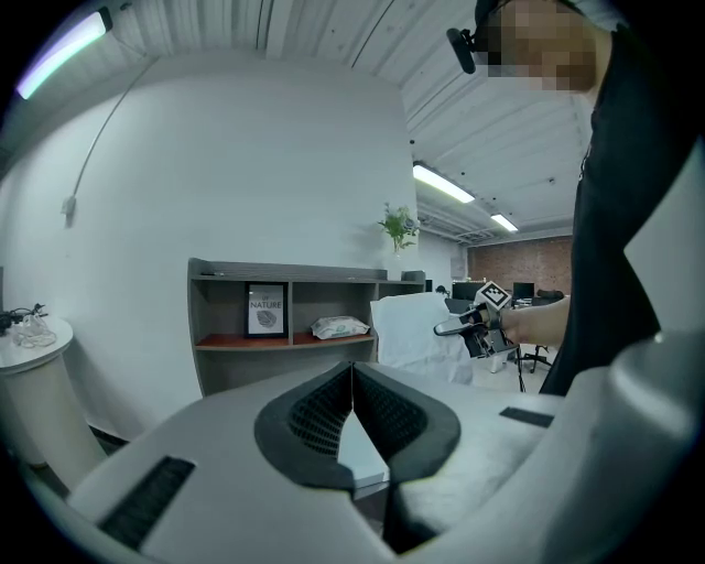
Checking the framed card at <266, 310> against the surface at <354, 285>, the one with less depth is the framed card at <266, 310>.
